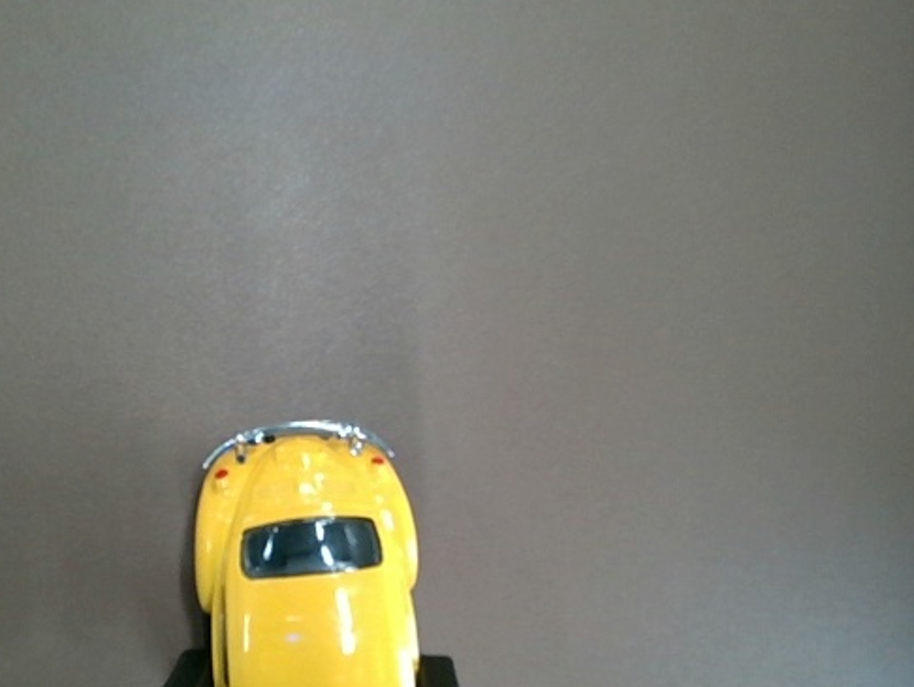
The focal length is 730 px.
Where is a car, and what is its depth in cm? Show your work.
Location: (303, 526)
Edge pixels: (213, 655), (418, 646)
Apparent size = sqrt((418 - 213)^2 + (655 - 646)^2) = 205 px
Real size: about 3.9 cm
Distance from the camera = focal length * real size / apparent size = 730 * 3.9 / 205 = 13.9 cm
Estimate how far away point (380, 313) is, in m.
0.176
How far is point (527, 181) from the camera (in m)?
0.186
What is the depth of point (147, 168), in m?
0.163
